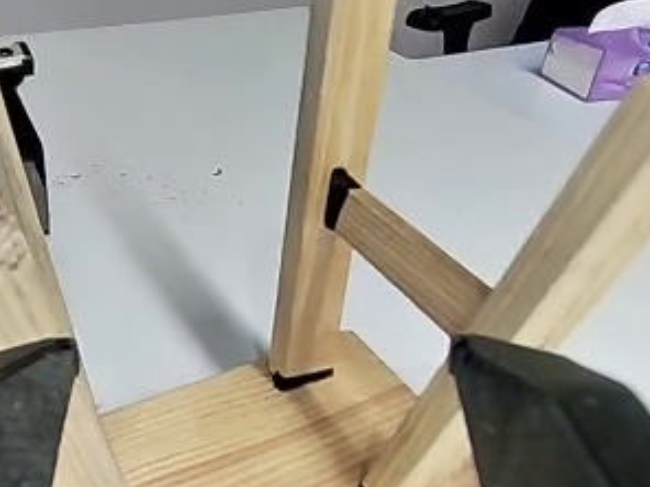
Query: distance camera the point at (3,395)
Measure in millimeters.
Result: 74 mm
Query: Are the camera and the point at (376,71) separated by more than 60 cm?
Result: nope
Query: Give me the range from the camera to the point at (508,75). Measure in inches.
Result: 33.3 in
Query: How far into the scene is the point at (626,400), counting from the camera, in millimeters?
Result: 70 mm
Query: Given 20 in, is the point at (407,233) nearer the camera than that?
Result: yep
